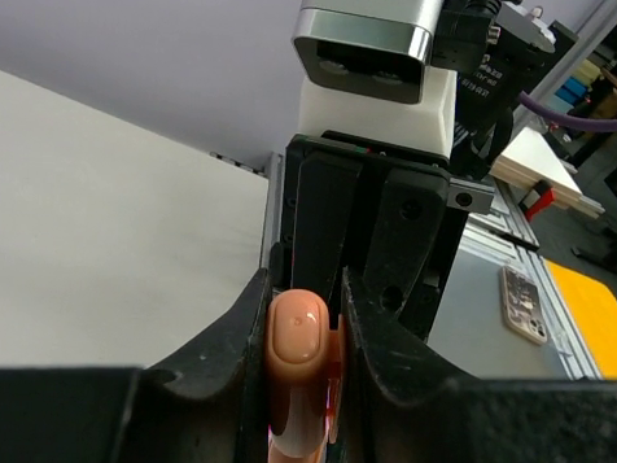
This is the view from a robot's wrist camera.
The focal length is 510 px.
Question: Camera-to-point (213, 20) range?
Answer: Its depth is about 67.1 cm.

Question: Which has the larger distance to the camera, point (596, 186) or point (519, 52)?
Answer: The farther one is point (596, 186).

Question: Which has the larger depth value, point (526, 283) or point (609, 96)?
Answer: Point (609, 96) lies farther out.

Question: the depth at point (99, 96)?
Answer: Point (99, 96) sits about 73.9 cm away.

